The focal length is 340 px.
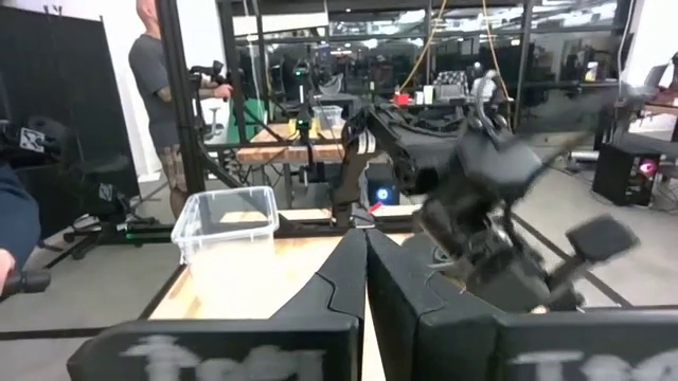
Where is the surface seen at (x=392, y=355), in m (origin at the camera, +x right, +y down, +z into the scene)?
(0.013, 0.038, 0.078)

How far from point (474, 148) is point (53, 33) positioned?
350.9 centimetres

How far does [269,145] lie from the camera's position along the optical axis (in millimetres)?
1987

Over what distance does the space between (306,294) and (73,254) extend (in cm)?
325.8

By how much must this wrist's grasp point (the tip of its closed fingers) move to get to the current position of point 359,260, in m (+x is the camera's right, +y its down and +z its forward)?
(-0.005, -0.001, -0.028)

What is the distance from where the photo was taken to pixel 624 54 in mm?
3880

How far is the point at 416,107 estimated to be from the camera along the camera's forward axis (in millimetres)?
4527

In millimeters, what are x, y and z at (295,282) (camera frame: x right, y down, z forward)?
(-87, 193, 708)

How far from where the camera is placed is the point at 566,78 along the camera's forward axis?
14.129 feet

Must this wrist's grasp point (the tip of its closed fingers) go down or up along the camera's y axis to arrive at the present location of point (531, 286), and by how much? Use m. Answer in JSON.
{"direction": "down", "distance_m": 0.053}

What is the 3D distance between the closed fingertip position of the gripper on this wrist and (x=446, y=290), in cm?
4.3

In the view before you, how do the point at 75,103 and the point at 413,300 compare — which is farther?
the point at 75,103

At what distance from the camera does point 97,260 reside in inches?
99.45

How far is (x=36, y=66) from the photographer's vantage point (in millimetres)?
2522

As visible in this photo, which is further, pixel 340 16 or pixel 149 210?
pixel 340 16

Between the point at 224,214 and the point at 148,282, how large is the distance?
1798mm

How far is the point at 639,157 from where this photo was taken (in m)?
2.852

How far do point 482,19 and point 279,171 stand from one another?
132.45 inches

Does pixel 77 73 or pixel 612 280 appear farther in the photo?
pixel 77 73

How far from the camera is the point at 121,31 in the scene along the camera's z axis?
322.9 centimetres

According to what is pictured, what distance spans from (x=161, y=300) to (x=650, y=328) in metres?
0.758

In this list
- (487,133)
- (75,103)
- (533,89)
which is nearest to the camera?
(487,133)

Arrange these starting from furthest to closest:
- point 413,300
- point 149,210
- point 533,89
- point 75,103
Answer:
point 533,89 > point 149,210 > point 75,103 > point 413,300

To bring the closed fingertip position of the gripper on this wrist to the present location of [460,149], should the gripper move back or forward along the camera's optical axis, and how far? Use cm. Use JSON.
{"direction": "forward", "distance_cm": 17.8}

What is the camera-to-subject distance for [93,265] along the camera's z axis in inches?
97.53

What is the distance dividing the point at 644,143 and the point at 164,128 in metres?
3.976

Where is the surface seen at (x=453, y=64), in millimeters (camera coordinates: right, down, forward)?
(1531, -1627, 4516)
